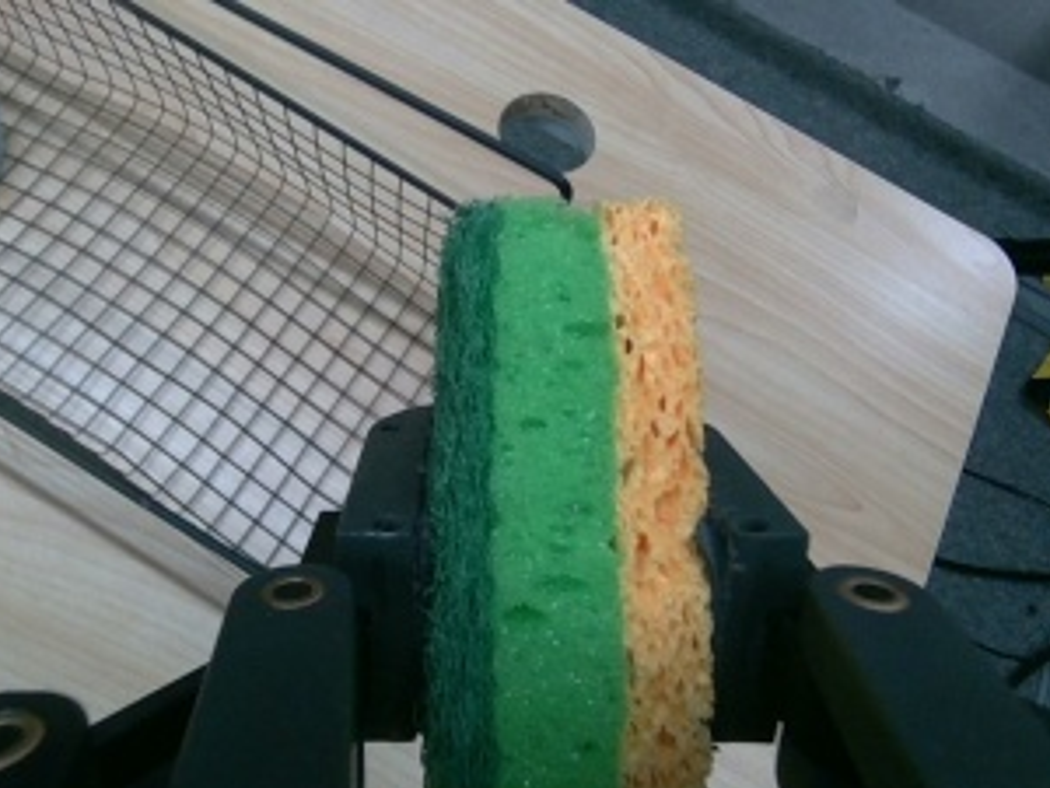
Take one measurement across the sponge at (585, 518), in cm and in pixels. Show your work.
True size ≈ 2.6 cm
Endpoints: (432, 518), (694, 518)
Size in pixels = 694 − 432 = 262 px
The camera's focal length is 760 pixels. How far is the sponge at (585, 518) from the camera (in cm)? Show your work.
Distance = focal length × true size ÷ size in pixels = 760 × 2.6 ÷ 262 = 7.5 cm
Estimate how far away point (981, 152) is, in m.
1.178
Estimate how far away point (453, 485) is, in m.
0.078
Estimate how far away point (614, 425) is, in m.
0.076
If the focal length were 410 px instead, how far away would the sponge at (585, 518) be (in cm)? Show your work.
Distance = focal length × true size ÷ size in pixels = 410 × 2.6 ÷ 262 = 4.1 cm
